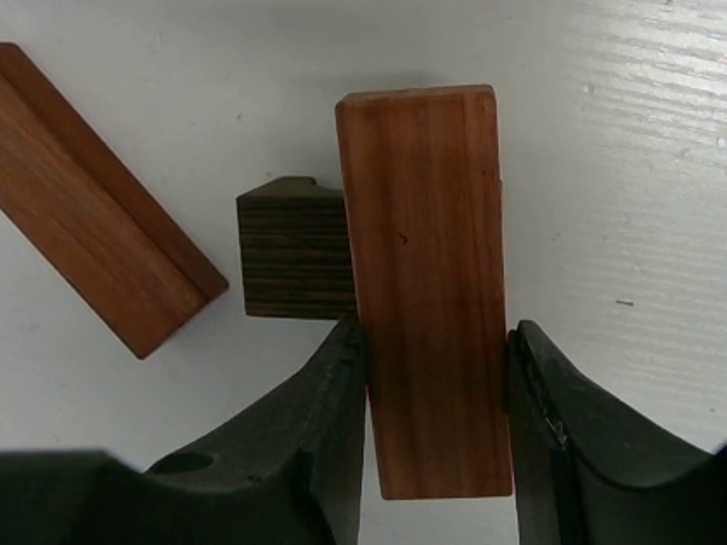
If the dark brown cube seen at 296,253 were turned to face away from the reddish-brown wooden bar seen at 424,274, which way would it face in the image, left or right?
left

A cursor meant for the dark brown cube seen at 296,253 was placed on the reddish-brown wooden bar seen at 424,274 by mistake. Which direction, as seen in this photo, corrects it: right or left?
left

